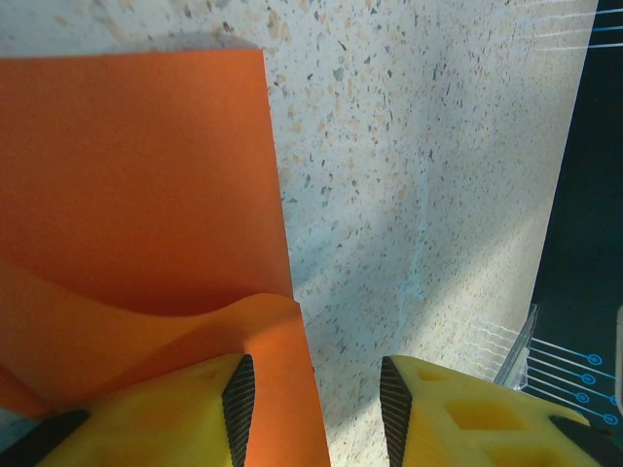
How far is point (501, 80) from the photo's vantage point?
211mm

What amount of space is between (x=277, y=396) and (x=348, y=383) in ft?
0.171

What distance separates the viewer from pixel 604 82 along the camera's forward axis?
453mm

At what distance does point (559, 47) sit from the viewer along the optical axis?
0.306 metres

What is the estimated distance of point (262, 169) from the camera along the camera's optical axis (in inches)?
3.47

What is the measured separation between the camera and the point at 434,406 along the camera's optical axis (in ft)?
0.211

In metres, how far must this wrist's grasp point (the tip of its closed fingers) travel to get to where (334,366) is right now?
0.047

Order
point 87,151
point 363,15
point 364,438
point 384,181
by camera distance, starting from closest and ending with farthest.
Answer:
point 87,151 → point 363,15 → point 384,181 → point 364,438

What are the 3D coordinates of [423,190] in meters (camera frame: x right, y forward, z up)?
(0.048, 0.163, 0.018)

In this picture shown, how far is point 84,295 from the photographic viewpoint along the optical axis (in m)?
0.062

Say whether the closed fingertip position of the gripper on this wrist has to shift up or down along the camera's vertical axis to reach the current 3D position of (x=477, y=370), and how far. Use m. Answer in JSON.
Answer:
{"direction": "down", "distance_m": 0.091}

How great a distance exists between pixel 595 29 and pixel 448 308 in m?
0.440

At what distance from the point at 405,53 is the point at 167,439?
0.417ft

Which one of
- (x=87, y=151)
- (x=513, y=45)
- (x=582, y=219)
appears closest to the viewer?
(x=87, y=151)

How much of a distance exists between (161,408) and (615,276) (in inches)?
24.41

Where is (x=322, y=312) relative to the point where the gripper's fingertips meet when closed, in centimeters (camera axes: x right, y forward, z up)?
(0.2, 3.0, 0.8)

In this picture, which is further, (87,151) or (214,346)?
(214,346)

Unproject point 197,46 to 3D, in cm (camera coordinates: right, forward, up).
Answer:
(-2.1, 7.0, 3.5)

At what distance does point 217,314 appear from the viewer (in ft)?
0.276

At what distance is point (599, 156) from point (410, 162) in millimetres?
470

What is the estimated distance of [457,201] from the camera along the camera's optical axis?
0.651ft

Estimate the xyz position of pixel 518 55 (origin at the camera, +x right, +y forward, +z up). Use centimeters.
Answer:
(12.5, 22.7, 10.7)

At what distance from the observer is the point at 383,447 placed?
19.7 centimetres

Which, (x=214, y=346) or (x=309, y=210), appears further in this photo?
(x=309, y=210)

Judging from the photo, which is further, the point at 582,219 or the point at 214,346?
the point at 582,219

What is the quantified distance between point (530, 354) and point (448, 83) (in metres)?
0.598

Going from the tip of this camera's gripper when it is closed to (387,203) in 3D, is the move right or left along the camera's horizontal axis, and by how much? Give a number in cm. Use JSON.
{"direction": "right", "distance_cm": 2.7}
